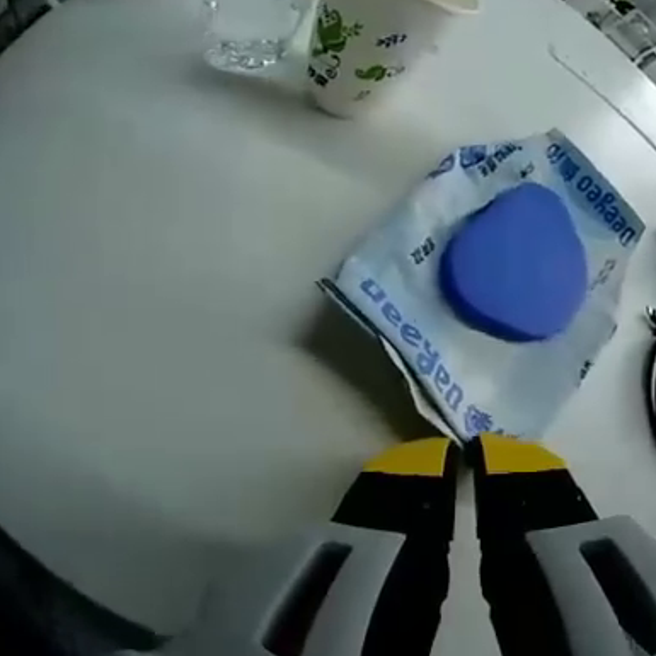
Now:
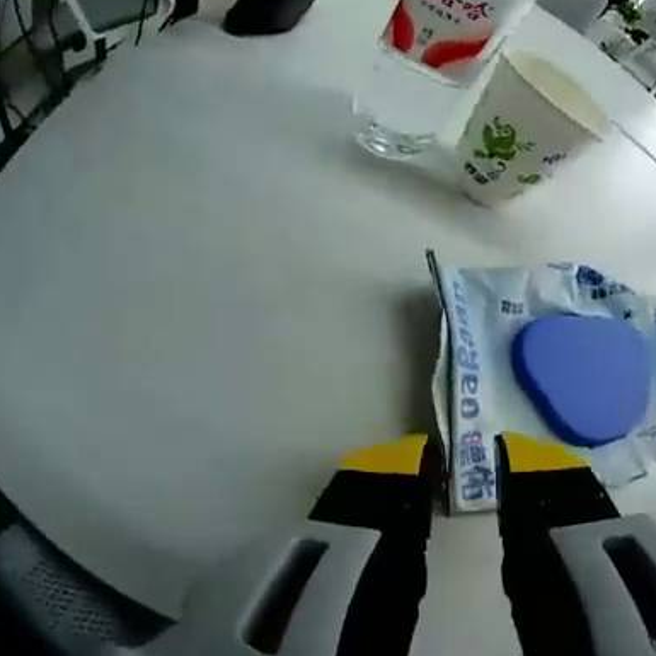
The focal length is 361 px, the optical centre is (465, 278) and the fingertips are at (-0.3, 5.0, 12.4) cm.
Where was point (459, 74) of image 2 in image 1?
out of view
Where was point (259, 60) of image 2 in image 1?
[152, 3]
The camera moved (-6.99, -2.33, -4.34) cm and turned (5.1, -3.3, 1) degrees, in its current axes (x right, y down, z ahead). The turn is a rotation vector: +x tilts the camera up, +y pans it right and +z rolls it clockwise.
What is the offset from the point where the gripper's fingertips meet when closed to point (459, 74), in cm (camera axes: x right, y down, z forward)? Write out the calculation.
In image 1: out of view, so can't triangulate
Depth ~ 14.6 cm
Right of the camera ~ -0.3 cm
Down from the camera ~ -9.3 cm
Offset = (right, down, depth) - fingertips = (-0.3, -9.3, 14.6) - (-0.3, 5.0, 12.4) = (0.0, -14.3, 2.2) cm
Between the fingers? no
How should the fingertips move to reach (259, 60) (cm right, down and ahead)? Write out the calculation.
In image 1: (152, 3)
Lens distortion: too large to triangulate
Depth ~ 17.9 cm
Right of the camera ~ -13.8 cm
Down from the camera ~ -14.6 cm
Offset = (right, down, depth) - fingertips = (-13.8, -14.6, 17.9) - (-0.3, 5.0, 12.4) = (-13.5, -19.6, 5.5) cm
Between the fingers? no
